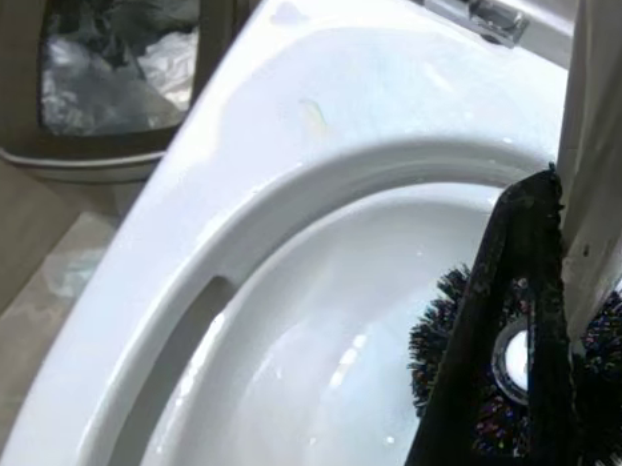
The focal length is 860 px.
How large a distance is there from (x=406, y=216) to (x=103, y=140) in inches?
9.78

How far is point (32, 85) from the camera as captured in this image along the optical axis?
0.698 m

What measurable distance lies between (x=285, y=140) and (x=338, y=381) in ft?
0.597

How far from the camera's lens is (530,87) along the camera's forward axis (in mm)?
459

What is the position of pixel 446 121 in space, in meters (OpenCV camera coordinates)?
(0.075, -0.061, 0.467)

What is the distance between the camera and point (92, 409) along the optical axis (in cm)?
47.0

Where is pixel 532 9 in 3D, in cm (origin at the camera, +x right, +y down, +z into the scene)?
(11.2, -11.5, 42.7)

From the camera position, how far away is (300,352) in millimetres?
574

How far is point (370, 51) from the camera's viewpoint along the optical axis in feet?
1.607

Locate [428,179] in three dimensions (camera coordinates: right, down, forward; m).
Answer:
(0.071, -0.033, 0.517)

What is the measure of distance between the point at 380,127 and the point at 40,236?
0.583 m

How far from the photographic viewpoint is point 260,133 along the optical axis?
0.493 meters

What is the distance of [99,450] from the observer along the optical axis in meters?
0.471

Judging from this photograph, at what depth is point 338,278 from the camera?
1.844 feet

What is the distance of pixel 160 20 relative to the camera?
80.6cm

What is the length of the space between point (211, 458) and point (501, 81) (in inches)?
11.21

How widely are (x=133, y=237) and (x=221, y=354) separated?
0.302ft

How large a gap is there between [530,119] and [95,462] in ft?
0.941
